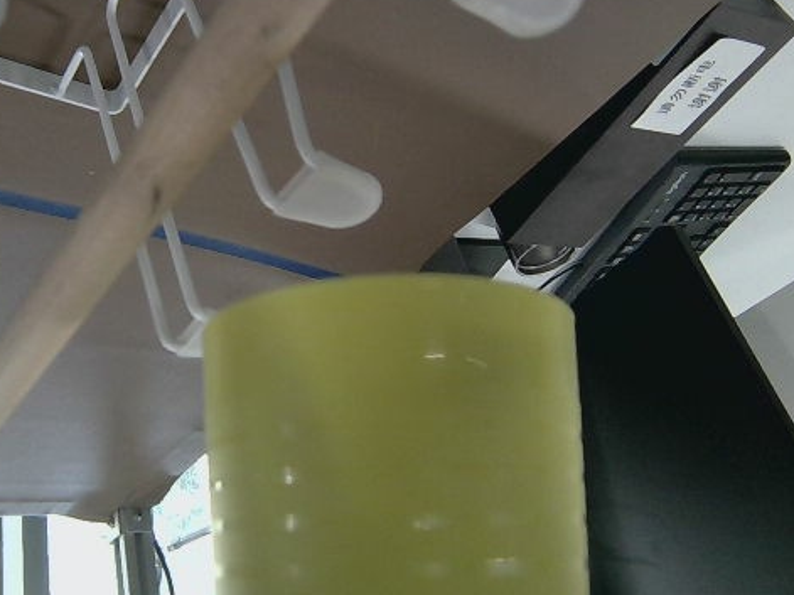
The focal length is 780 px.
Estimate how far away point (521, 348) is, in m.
0.118
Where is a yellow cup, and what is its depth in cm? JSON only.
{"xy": [395, 415], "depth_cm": 10.8}
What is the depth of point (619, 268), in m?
0.532
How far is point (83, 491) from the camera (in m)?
0.683
